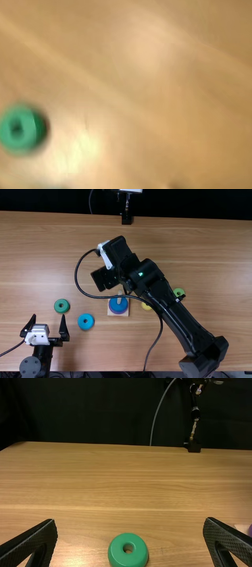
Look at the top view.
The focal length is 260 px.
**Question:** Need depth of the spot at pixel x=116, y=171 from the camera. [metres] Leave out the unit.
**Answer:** 0.300

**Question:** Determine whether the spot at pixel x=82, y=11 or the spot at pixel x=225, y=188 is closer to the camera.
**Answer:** spot at pixel x=225, y=188

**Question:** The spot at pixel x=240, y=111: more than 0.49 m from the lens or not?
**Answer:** No.

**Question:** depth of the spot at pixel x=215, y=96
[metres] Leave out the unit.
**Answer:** 0.292

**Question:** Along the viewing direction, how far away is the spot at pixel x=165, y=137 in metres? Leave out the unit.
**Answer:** 0.296

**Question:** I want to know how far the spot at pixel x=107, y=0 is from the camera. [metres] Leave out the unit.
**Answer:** 0.337

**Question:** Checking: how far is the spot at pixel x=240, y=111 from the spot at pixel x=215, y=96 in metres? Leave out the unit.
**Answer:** 0.033

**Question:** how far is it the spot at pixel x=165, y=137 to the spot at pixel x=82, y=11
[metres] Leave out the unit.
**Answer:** 0.186

